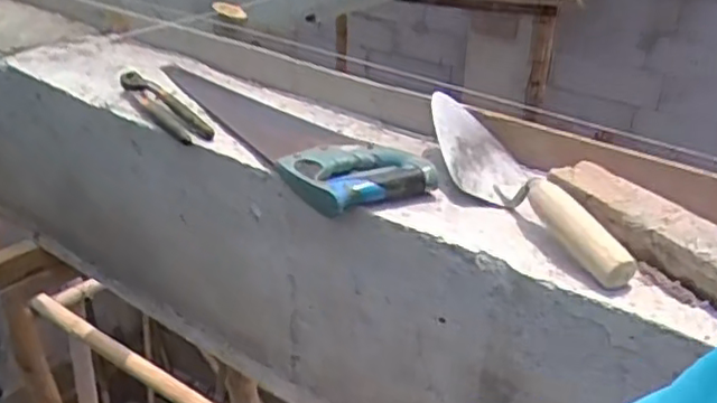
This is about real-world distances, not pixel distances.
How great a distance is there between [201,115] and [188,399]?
4.483 feet

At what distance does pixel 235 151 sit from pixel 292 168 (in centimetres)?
11.3

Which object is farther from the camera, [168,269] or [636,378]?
[168,269]

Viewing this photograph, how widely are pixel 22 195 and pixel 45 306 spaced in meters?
1.284

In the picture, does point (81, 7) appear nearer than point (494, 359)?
No

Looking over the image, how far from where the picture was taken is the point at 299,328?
2.787 ft

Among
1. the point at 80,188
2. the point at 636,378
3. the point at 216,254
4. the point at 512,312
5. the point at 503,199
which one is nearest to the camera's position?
the point at 636,378

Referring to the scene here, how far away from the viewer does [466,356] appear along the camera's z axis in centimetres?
71.6

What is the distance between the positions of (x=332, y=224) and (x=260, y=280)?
19.8cm

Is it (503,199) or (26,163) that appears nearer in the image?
(503,199)

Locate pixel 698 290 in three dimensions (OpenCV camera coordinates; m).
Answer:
(0.278, 0.073, 0.590)

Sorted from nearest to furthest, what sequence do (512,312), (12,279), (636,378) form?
1. (636,378)
2. (512,312)
3. (12,279)

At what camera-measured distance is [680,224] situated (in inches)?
24.38

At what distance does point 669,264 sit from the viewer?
608 millimetres

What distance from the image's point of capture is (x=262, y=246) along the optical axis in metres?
0.833

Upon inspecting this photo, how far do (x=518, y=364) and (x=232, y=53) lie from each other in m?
0.605

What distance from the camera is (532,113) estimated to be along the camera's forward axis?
0.756 m

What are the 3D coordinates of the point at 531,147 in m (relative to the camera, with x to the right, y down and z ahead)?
(0.189, -0.059, 0.790)

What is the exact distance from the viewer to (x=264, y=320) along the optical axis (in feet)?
2.952

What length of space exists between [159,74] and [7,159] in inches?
14.30

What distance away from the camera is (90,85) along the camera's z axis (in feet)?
3.263

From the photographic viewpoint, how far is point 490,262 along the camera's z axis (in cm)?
64.6

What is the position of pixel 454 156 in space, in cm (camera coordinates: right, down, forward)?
(10.0, -4.7, 75.1)
